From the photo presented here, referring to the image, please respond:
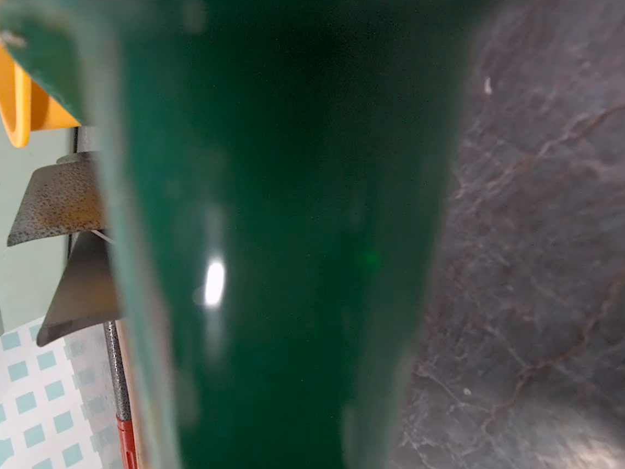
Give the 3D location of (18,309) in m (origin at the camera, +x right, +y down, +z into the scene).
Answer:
(-0.417, 0.100, 0.467)

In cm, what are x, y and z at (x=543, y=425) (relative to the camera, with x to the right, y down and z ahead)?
(5.6, 4.4, 10.0)

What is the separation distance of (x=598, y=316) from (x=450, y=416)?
0.162 ft

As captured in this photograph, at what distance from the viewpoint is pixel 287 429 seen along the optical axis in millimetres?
64

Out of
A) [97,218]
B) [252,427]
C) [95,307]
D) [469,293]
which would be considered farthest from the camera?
[97,218]

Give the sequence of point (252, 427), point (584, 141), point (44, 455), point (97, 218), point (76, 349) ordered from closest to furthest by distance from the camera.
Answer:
1. point (252, 427)
2. point (584, 141)
3. point (97, 218)
4. point (76, 349)
5. point (44, 455)

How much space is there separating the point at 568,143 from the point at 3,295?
1.857 feet

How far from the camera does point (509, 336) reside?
0.333ft

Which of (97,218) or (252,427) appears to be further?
(97,218)

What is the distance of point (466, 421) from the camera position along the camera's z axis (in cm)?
11.4

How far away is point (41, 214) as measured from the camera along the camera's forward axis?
17.2 cm

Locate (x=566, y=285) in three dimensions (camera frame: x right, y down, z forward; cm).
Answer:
(5.6, 1.1, 9.1)

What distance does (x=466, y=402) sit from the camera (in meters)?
0.113

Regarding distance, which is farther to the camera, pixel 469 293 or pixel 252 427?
pixel 469 293

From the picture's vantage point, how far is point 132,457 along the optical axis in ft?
1.073

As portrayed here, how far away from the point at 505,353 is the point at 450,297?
0.018 metres

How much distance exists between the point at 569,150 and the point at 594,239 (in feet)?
0.059

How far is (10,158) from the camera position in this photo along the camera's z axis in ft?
0.966

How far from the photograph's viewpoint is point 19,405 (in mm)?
629

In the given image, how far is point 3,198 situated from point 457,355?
1.320 ft

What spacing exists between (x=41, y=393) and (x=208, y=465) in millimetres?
832

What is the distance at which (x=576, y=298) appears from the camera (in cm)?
9.1
